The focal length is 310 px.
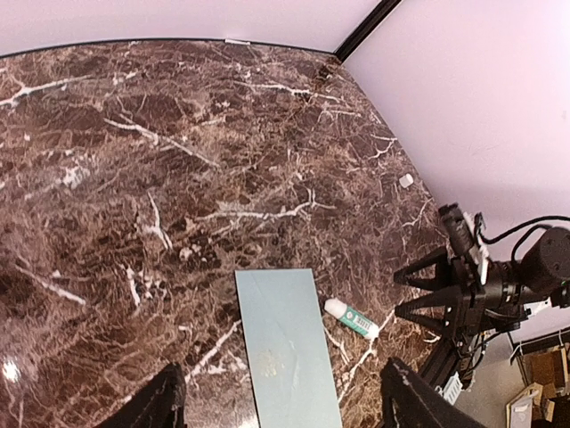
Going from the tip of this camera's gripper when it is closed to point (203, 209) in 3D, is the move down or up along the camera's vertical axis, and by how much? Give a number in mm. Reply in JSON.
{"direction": "up", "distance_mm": 62}

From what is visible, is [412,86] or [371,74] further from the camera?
[371,74]

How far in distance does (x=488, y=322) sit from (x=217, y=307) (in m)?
0.35

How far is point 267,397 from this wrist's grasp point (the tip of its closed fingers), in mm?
251

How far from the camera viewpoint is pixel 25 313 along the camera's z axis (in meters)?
0.21

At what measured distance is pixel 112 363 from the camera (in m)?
0.24

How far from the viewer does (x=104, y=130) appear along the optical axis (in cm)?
33.3

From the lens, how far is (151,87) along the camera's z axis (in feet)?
1.31

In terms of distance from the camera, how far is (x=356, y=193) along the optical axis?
1.734 ft

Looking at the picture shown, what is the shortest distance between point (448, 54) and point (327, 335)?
70.5cm

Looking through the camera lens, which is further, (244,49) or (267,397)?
(244,49)

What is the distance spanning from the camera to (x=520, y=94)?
0.51 meters

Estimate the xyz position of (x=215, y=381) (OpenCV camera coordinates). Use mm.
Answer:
(-64, 170, 279)

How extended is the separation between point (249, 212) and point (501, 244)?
664 millimetres

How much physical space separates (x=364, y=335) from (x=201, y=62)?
0.51m

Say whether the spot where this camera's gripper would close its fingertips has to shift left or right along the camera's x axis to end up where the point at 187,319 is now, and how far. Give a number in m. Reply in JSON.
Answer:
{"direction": "left", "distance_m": 0.096}

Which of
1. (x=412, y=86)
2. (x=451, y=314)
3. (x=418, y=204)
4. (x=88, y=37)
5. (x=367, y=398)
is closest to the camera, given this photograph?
(x=451, y=314)

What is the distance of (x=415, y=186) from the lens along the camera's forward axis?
2.169 ft

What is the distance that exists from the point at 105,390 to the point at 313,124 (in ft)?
1.72

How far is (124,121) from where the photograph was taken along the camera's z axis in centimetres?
35.3

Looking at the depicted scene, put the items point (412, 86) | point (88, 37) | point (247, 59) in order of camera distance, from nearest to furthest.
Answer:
point (88, 37) → point (247, 59) → point (412, 86)

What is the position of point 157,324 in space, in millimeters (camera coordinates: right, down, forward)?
(-120, 109, 277)

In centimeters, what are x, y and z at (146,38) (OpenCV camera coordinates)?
(-23.7, -31.8, 45.5)

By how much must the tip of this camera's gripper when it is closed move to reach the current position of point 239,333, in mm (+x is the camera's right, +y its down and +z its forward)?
(-45, 76, 224)

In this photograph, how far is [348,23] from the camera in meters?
0.71

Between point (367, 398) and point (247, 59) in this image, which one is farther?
point (247, 59)

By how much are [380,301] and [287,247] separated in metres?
0.18
